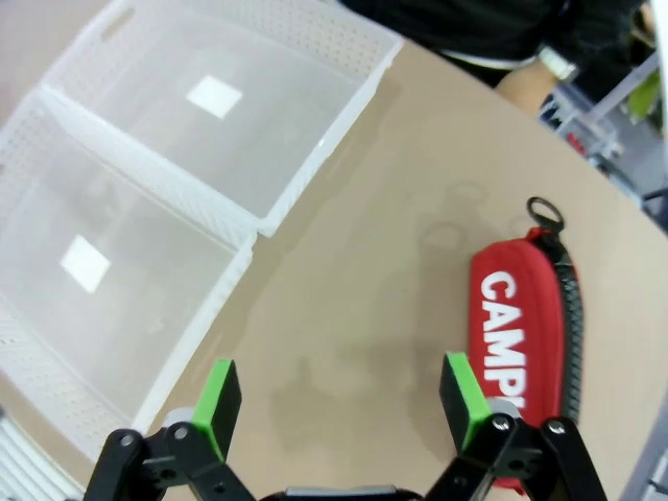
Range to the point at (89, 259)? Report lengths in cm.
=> 30.6 cm.
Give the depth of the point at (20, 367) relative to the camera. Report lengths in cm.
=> 22.9 cm.
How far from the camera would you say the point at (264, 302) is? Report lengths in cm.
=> 31.4 cm.
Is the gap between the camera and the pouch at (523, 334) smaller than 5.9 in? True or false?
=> False.
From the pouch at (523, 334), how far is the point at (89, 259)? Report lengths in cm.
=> 38.5 cm.
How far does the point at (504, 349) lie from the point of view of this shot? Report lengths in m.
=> 0.283 m.
